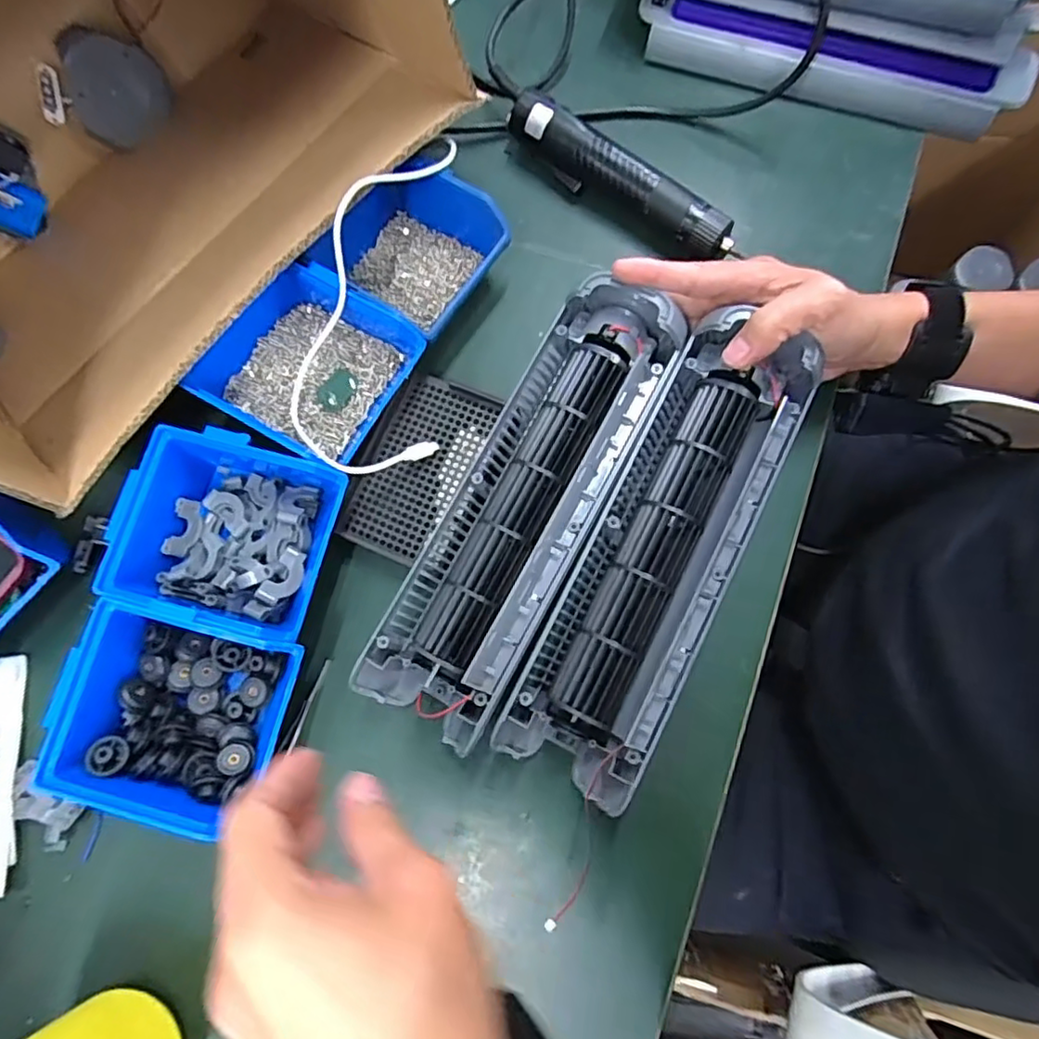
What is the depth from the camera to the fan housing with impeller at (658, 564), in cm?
38.2
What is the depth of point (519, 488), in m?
0.368
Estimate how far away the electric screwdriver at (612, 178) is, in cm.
47.5
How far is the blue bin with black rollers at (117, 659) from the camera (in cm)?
39.8
